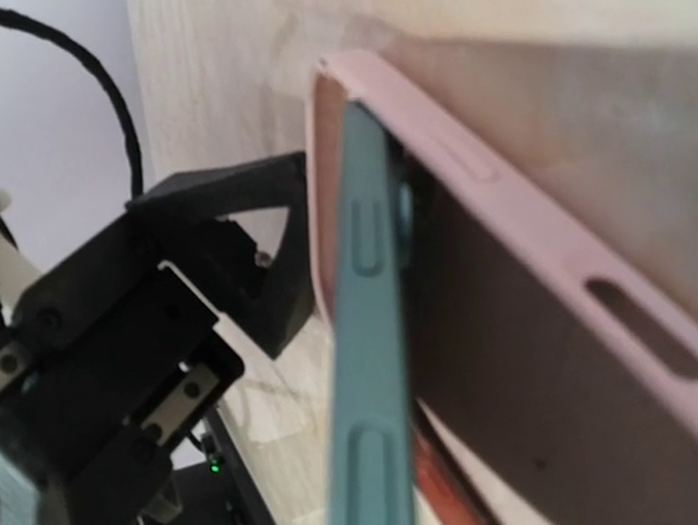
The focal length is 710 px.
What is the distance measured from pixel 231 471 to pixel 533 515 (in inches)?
16.10

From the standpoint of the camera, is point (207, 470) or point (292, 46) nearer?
point (292, 46)

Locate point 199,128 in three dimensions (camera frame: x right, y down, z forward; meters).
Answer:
(-0.077, -0.068, 0.355)

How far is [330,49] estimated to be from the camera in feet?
0.547

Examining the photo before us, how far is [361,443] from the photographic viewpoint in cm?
7.4

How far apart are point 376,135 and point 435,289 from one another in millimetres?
37

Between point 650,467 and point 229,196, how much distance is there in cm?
13.2

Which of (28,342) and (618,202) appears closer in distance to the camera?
(618,202)

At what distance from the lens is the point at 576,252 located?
87 mm

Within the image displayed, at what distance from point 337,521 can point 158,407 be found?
159 millimetres

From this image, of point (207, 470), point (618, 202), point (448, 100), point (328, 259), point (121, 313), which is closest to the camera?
point (618, 202)

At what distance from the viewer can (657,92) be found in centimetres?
7.7

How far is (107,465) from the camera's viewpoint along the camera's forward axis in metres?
0.184

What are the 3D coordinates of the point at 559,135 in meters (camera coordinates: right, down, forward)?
(0.030, -0.018, 0.096)

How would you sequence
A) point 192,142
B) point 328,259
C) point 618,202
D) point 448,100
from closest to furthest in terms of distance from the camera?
1. point 618,202
2. point 448,100
3. point 328,259
4. point 192,142

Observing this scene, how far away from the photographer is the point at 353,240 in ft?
0.324

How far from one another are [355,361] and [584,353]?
0.039m

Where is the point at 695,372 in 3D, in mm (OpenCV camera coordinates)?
(37, 12, 71)

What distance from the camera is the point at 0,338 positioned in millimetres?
199

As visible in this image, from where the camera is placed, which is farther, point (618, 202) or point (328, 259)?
point (328, 259)

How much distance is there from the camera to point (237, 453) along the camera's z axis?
0.508 m

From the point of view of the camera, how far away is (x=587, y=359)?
101 mm

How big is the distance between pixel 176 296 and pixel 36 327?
0.161 feet
